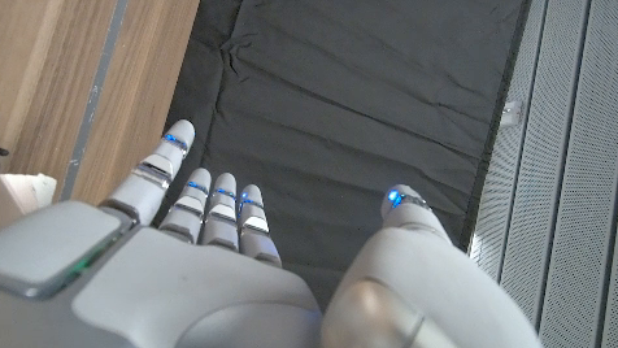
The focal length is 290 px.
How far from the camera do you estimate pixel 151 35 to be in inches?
12.96

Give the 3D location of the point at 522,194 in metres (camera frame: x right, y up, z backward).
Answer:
(1.028, -0.091, -1.540)

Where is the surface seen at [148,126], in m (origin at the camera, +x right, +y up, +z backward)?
(-0.237, 0.065, -0.399)

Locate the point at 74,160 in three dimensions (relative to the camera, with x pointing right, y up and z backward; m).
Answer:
(-0.206, 0.011, -0.229)

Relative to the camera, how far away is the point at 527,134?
63.04 inches

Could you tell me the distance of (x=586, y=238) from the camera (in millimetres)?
1265

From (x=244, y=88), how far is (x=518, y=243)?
4.907 feet

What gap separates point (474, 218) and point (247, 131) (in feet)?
2.255

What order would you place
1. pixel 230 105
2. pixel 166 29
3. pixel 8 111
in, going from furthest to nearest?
1. pixel 230 105
2. pixel 166 29
3. pixel 8 111

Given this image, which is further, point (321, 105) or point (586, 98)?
point (586, 98)

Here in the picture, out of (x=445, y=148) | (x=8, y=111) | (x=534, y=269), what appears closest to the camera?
(x=8, y=111)

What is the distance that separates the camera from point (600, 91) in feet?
4.487

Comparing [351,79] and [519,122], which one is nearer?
[351,79]

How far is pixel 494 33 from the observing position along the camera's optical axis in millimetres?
883

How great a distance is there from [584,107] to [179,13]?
1.693 metres

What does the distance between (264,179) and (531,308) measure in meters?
1.381

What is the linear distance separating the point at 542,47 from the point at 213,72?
1805 mm

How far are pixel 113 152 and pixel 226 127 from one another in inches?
12.34

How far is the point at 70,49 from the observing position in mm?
191

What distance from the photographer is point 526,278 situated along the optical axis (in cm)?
141.8

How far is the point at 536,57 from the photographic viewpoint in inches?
65.95

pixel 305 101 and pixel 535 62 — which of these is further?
pixel 535 62

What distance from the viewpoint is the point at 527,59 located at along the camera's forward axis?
1717mm
